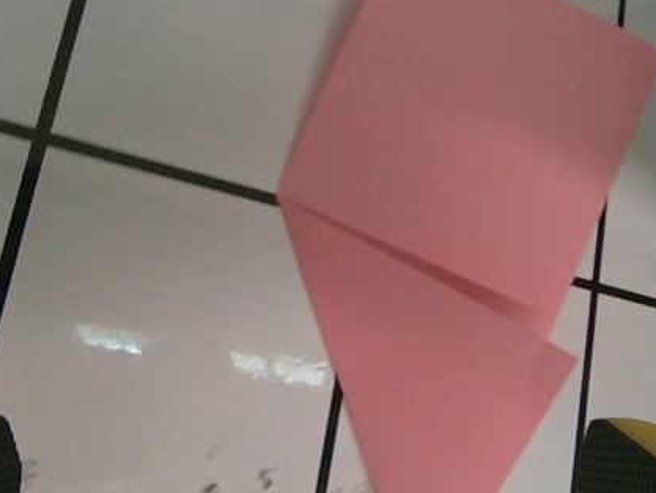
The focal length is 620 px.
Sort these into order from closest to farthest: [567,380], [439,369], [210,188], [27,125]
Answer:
[27,125]
[210,188]
[439,369]
[567,380]

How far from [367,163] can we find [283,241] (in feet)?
0.123

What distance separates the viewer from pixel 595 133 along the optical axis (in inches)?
8.39

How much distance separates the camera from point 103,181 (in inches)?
6.54

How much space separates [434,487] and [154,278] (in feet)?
0.364

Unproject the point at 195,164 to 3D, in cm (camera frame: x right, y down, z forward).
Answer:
(-3.8, -2.4, 17.7)

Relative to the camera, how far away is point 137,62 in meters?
0.172

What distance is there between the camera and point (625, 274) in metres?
0.249

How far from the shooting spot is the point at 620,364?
24.4 cm

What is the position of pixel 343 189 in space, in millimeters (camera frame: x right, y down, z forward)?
(5, -18, 197)

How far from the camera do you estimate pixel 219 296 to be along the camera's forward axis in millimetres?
178

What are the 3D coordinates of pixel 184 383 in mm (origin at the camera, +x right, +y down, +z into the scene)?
(-40, 38, 173)

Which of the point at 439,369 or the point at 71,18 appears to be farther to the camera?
the point at 439,369

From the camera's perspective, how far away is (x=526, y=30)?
0.674 feet

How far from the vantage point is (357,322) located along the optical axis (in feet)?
0.645

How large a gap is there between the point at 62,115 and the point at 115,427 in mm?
85

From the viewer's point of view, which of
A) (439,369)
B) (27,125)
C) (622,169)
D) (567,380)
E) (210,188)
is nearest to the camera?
(27,125)

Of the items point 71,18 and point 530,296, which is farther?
point 530,296

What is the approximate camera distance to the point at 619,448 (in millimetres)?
87

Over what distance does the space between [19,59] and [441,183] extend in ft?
0.430

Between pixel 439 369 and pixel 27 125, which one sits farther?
pixel 439 369

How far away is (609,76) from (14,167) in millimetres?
188

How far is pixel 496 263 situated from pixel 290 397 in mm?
81
